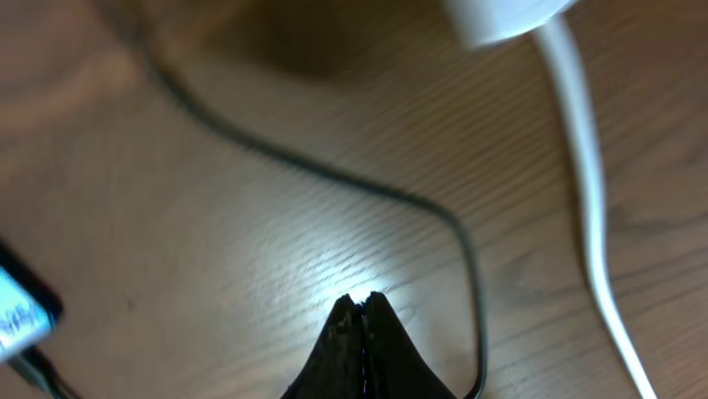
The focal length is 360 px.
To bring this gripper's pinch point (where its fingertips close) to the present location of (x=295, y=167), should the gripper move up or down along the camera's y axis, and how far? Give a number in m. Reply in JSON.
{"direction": "up", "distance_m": 0.050}

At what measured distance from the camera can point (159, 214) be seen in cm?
18.0

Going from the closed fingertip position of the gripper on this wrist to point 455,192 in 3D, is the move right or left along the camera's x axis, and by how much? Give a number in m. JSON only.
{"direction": "right", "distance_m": 0.054}

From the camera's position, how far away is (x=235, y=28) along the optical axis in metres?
0.16

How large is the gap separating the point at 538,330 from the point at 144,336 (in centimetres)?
23.0

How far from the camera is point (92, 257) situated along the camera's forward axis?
184 mm

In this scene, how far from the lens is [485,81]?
6.69 inches

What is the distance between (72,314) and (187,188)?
9.8 cm

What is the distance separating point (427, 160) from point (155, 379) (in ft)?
0.65

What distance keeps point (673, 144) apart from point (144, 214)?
0.901 ft

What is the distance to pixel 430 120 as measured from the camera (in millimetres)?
174

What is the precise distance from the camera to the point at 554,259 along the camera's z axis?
0.661 ft

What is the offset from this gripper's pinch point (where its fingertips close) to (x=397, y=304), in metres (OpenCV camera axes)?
(0.027, 0.026, 0.109)

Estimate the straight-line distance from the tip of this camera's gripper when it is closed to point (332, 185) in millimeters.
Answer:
96

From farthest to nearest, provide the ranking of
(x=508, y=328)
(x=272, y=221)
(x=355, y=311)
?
1. (x=508, y=328)
2. (x=272, y=221)
3. (x=355, y=311)

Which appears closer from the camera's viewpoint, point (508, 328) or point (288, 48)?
point (288, 48)

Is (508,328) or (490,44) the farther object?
(508,328)

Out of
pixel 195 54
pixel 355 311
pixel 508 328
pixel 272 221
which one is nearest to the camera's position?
pixel 355 311

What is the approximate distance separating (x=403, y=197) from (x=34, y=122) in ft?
0.58

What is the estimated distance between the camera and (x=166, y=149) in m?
0.17

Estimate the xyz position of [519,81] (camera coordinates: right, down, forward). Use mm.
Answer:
(81, -56, 171)

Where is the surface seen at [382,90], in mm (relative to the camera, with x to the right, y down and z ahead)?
(15, -51, 169)

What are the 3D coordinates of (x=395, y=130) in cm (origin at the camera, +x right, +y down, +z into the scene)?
(2.2, -3.3, 17.5)

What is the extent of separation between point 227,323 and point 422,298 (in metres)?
0.11

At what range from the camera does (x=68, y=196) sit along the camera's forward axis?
174 mm

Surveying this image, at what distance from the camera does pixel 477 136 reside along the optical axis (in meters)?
0.18
